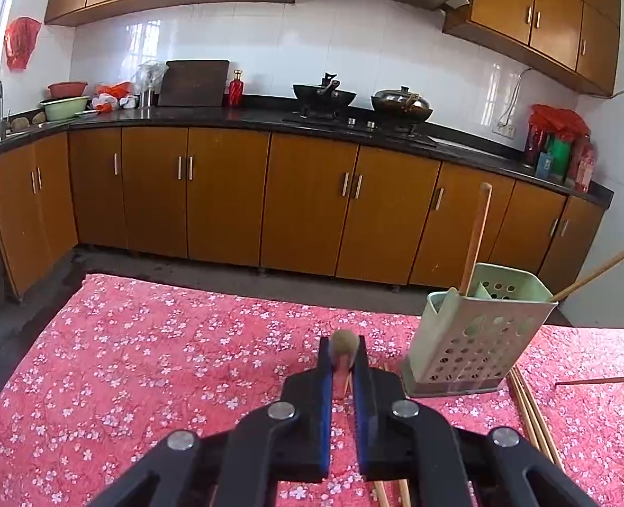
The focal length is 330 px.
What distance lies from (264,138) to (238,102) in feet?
1.966

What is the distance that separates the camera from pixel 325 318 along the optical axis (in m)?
0.437

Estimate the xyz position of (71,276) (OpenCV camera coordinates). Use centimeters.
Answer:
(-134.6, 10.8, 144.2)

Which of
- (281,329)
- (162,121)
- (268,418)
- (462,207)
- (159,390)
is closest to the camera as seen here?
(268,418)

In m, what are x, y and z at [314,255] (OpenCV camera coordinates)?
(0.013, 0.009, 1.616)

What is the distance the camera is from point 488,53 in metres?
1.567

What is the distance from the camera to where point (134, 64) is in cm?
168.1

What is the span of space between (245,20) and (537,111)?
6.357 ft

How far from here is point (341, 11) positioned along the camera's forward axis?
153.1 cm

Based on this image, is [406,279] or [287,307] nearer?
[287,307]

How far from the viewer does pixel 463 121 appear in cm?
179.6

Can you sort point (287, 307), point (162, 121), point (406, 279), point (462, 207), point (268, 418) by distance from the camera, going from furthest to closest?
point (406, 279) > point (462, 207) > point (162, 121) > point (287, 307) > point (268, 418)

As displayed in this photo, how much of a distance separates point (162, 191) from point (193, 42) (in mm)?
1030

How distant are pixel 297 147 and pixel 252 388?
1.214 m

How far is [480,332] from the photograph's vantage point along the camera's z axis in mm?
281

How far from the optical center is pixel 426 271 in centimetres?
164.6

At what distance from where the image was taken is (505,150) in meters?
1.837

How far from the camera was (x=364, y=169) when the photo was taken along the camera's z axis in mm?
1404

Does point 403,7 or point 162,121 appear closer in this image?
point 162,121

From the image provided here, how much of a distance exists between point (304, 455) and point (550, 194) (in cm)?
186.5

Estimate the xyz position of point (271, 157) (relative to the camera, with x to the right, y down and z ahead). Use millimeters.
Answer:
(-182, -424, 1391)

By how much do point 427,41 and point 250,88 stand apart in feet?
3.658
